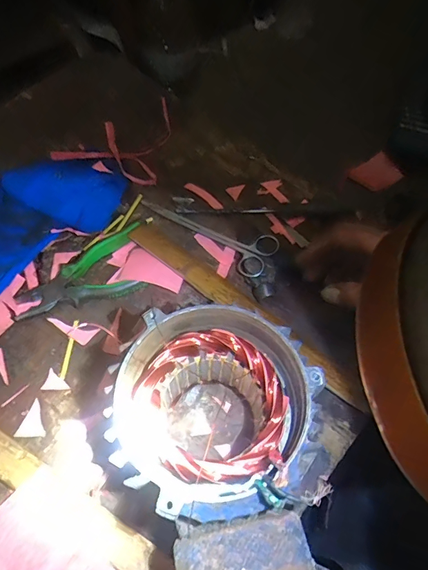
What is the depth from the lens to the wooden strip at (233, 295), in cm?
48.6
